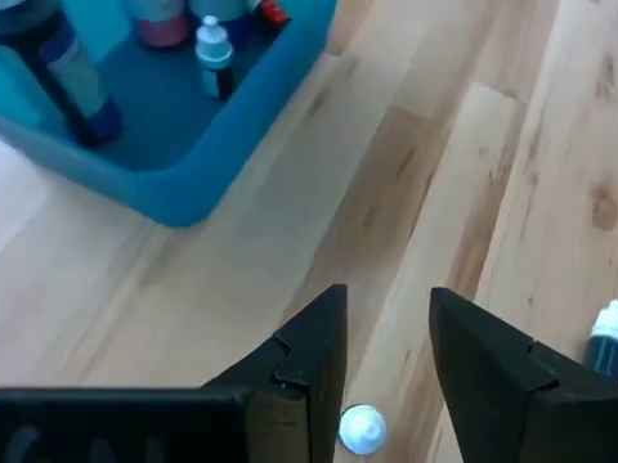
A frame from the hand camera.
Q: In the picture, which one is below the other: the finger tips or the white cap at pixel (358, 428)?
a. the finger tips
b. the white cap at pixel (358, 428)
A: b. the white cap at pixel (358, 428)
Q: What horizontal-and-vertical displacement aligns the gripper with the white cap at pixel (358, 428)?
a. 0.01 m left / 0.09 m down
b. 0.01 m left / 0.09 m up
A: a. 0.01 m left / 0.09 m down
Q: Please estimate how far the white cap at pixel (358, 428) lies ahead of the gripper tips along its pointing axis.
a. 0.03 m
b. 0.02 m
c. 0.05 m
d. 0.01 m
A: c. 0.05 m
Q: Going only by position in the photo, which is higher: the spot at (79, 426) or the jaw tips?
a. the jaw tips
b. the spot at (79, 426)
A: a. the jaw tips
